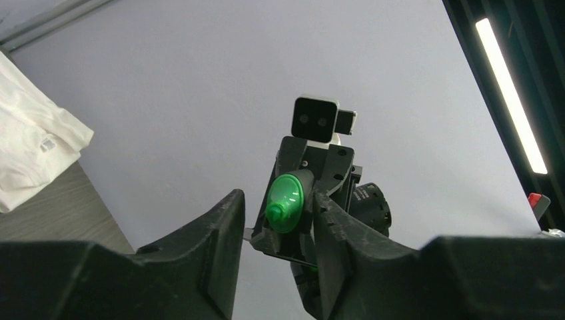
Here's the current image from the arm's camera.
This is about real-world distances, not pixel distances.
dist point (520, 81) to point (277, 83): 81 in.
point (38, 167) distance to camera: 19 in.
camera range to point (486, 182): 29 in.
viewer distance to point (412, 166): 28 in.
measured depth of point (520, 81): 75 in.
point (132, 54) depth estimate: 25 in.
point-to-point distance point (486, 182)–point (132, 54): 36 in.
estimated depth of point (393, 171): 28 in.
